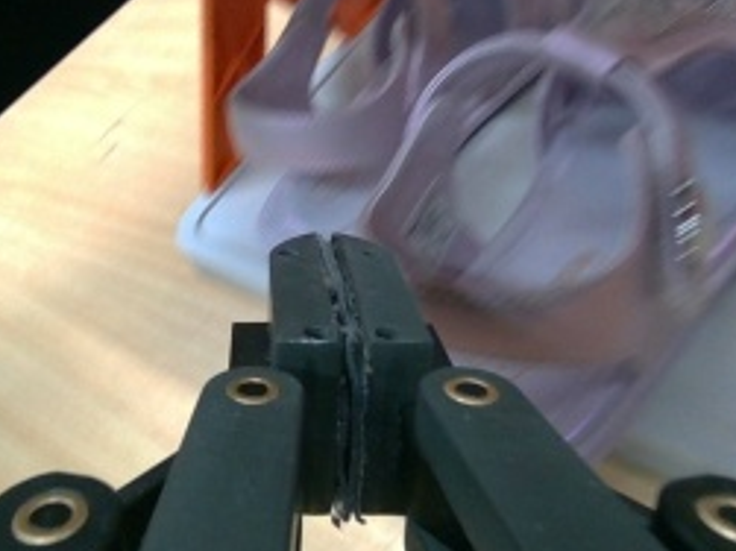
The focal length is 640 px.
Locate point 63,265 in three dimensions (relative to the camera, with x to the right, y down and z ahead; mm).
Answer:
(-146, -5, 288)

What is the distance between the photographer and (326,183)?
0.22 m

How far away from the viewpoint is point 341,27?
0.30 m

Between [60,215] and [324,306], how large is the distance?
0.926ft

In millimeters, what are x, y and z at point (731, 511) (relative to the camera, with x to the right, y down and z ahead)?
(31, 20, 61)

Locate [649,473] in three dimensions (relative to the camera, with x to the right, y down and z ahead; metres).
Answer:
(0.061, 0.044, 0.154)

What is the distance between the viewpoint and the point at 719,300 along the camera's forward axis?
171 millimetres

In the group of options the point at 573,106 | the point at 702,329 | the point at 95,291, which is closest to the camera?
the point at 702,329

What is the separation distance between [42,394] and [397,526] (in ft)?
0.50

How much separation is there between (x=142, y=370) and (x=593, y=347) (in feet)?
0.54

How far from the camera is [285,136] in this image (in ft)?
0.59

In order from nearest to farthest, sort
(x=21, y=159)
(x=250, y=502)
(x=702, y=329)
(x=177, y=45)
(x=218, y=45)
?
(x=250, y=502) → (x=702, y=329) → (x=218, y=45) → (x=21, y=159) → (x=177, y=45)

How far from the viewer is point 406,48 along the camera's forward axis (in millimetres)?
182

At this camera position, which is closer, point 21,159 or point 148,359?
point 148,359

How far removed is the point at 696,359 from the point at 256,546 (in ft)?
0.46

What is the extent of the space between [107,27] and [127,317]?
13.13 inches

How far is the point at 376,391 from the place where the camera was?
78 millimetres

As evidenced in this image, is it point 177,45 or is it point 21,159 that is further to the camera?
point 177,45

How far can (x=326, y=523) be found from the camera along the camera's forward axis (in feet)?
0.56

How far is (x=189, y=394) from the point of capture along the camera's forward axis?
21.4cm

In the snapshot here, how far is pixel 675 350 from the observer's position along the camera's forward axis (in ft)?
0.54

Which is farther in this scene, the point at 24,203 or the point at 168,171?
the point at 24,203
